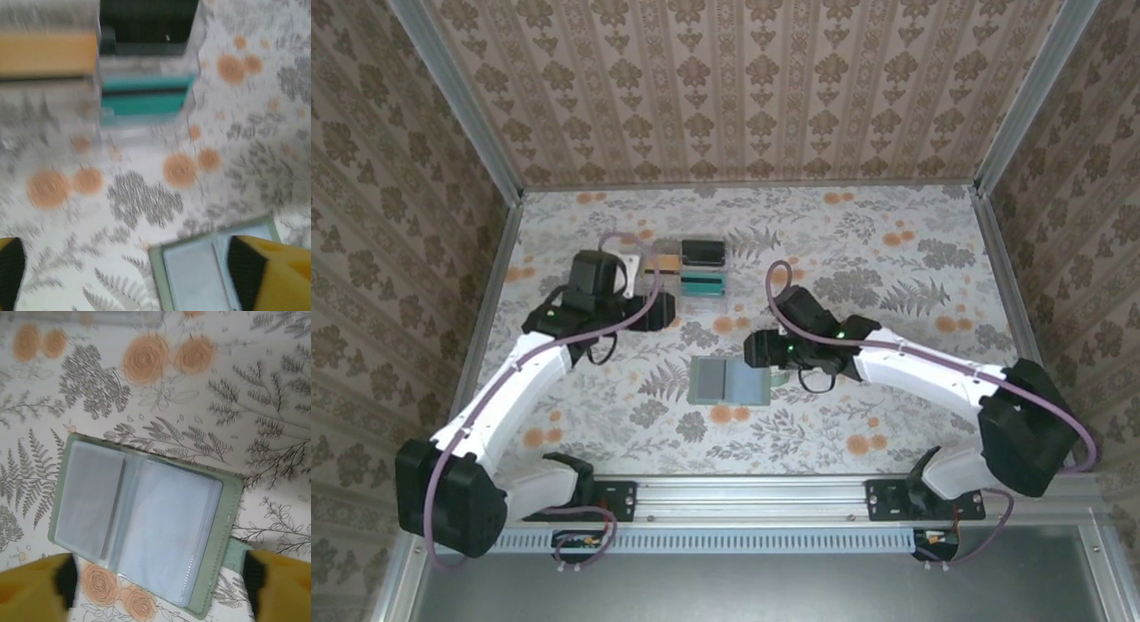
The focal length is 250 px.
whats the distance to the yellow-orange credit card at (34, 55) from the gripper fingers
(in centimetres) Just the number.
17.2
